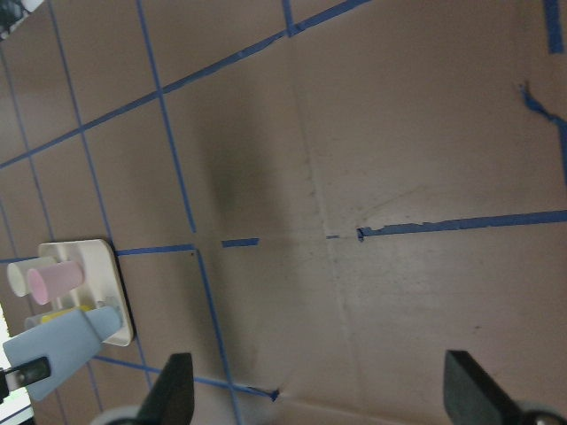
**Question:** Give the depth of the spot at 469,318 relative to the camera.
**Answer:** Roughly 41.8 centimeters.

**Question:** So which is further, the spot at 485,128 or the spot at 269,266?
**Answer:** The spot at 269,266, it's more distant.

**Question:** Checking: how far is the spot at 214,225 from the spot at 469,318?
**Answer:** Just about 35.8 centimeters.

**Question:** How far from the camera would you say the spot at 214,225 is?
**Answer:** Roughly 60.4 centimeters from the viewpoint.

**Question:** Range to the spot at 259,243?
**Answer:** I'd estimate 56.1 centimeters.

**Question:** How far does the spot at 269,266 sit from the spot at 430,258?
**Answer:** It comes to 22.0 centimeters.

